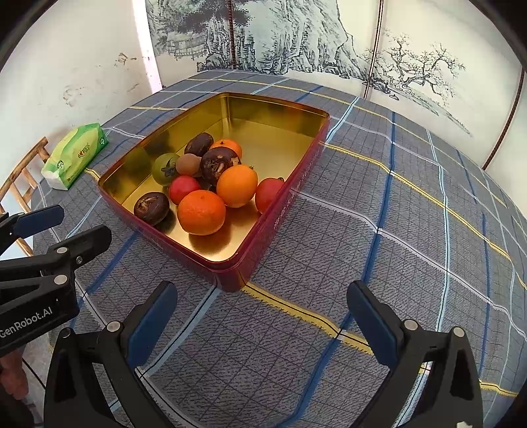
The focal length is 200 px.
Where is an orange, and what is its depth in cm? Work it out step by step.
Position in the image: (202, 210)
Edges: (198, 235), (204, 190)
Apparent span = √((204 - 198)² + (235 - 190)²) = 45 px
True span ≈ 3.7 cm
Depth = focal length × true span / apparent span = 200 × 3.7 / 45 = 16.4 cm
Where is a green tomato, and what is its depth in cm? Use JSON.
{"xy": [163, 170], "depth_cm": 18.7}
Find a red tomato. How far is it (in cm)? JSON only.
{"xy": [183, 184], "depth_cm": 17.8}
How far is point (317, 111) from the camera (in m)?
0.230
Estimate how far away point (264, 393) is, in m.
0.101
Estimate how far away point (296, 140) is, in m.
0.263
